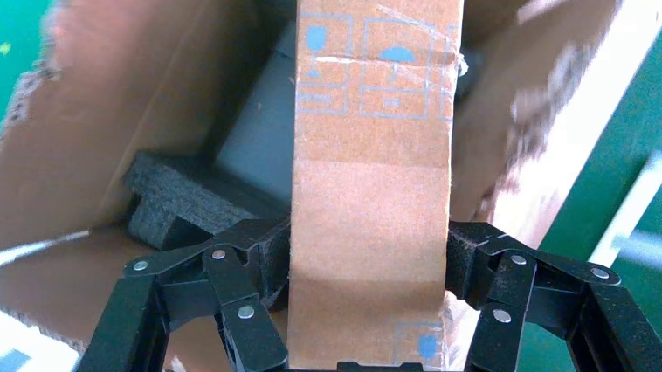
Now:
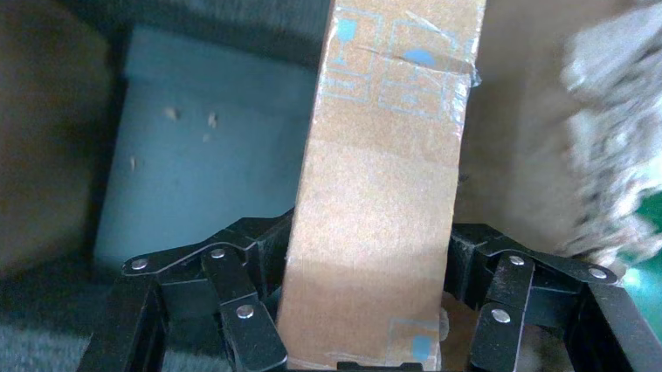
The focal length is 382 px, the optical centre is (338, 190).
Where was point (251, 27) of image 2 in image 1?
hidden
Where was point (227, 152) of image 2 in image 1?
hidden
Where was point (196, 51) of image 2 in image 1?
hidden
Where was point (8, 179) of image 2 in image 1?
[194, 92]
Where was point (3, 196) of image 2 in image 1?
[188, 101]
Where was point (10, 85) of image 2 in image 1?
[216, 37]
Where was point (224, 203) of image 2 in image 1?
hidden
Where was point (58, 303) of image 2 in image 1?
[199, 175]
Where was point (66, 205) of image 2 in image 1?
[210, 119]
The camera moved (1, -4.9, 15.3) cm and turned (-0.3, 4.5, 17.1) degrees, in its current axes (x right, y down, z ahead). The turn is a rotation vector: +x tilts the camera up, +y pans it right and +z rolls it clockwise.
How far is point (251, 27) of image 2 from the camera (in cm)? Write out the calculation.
Same point in image 1: hidden, so can't triangulate
Depth by eye ≈ 26.2 cm
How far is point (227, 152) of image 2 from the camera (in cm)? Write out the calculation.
Same point in image 1: hidden, so can't triangulate
Depth by eye ≈ 34.1 cm
